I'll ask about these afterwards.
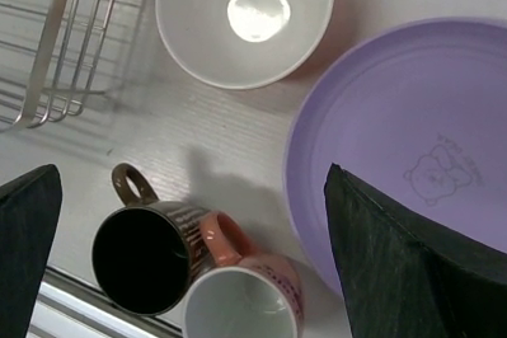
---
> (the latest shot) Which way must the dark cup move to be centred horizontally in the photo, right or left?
right
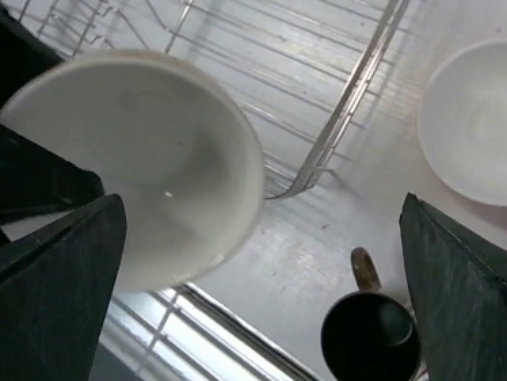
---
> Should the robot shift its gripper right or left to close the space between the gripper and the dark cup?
right
